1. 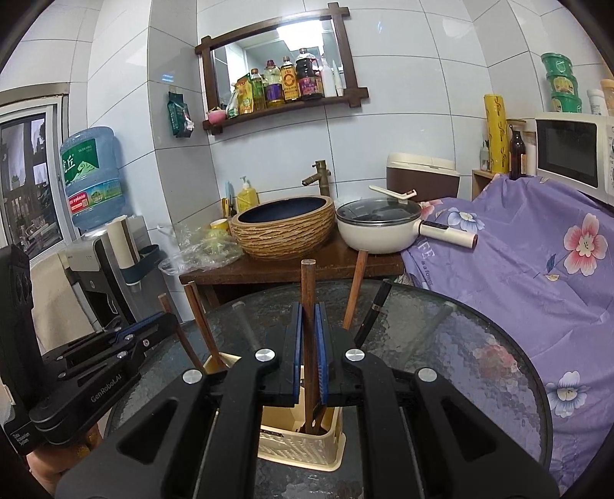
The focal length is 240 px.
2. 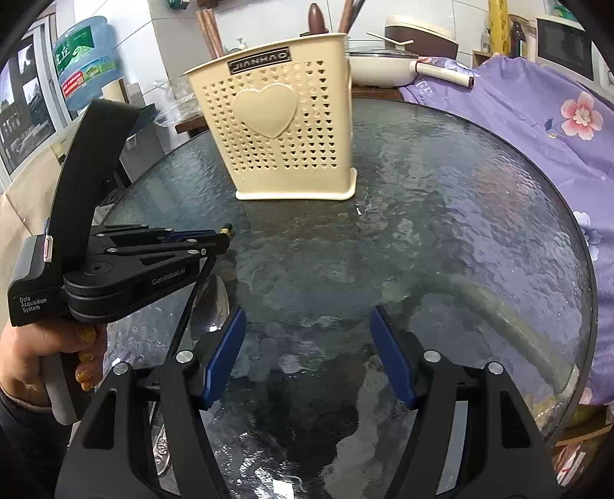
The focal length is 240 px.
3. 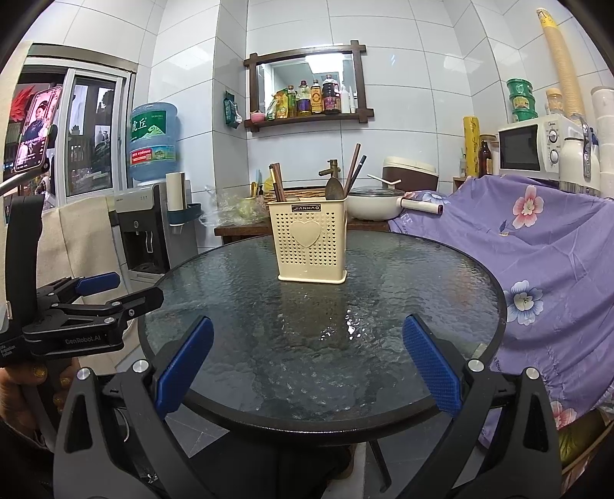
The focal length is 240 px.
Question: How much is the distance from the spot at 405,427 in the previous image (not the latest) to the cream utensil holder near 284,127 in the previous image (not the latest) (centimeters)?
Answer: 23.2 cm

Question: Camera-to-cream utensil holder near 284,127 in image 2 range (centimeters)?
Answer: 18.1 cm

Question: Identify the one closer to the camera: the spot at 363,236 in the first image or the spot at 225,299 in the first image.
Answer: The spot at 363,236 in the first image

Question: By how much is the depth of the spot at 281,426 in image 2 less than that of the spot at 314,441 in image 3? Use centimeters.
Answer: 4.7 cm

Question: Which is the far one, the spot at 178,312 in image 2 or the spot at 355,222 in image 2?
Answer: The spot at 355,222 in image 2

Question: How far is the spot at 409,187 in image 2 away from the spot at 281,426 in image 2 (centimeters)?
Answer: 24.6 cm

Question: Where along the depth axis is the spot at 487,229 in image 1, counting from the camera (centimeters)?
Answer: 53.8 cm

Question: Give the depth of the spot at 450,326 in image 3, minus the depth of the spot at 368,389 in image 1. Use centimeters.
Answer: 21.4 cm

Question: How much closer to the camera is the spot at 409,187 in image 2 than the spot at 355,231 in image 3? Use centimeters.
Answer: 61.4 cm

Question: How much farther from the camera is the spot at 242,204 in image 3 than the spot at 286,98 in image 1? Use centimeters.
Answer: 27.5 cm

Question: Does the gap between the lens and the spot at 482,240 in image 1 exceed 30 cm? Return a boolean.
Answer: True

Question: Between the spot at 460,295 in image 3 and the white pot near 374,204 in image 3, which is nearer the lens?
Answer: The spot at 460,295 in image 3

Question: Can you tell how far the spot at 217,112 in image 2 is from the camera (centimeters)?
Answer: 17.8 cm

